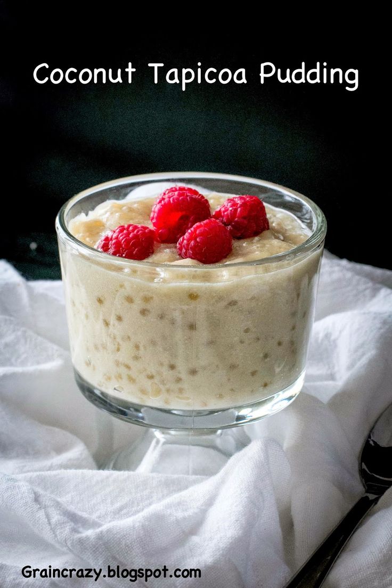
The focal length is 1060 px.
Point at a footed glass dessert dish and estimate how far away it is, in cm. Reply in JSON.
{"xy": [189, 313], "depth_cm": 34.8}
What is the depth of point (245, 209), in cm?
37.3
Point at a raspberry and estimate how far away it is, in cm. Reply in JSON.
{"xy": [178, 213], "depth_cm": 37.3}
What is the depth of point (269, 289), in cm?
35.2
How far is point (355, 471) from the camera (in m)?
0.385
